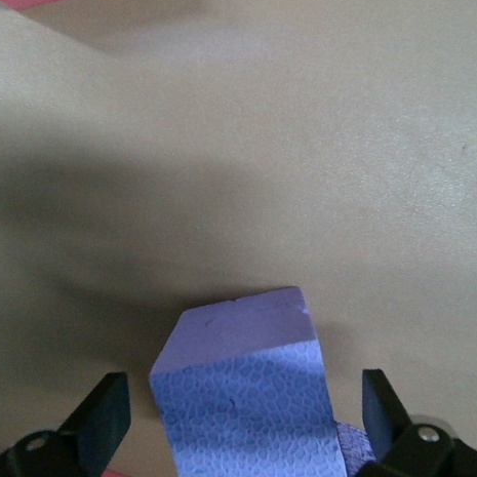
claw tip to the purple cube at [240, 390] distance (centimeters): 3.2
